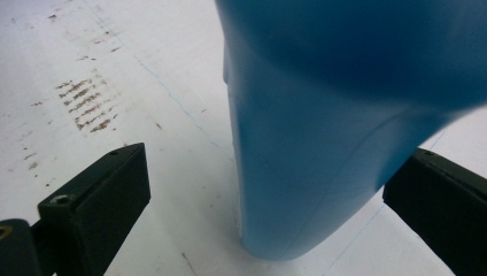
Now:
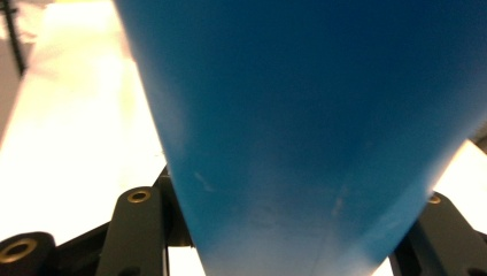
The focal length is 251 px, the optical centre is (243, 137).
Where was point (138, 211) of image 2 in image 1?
on the gripper
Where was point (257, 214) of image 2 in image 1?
moved
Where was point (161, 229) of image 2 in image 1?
on the gripper
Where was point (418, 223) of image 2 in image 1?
on the gripper
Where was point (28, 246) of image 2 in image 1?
on the gripper
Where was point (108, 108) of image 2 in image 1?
out of view
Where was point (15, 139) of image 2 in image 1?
out of view
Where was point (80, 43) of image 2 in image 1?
out of view
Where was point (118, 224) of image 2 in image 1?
on the gripper
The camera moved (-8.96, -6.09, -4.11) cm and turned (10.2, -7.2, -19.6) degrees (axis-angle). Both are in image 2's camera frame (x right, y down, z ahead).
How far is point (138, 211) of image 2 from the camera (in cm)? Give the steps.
Same point in image 1: it moves with the camera, so can't triangulate
Depth ≈ 7.1 cm
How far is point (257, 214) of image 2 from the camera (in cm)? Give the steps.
Same point in image 1: it moved, so can't triangulate
Depth ≈ 5.8 cm
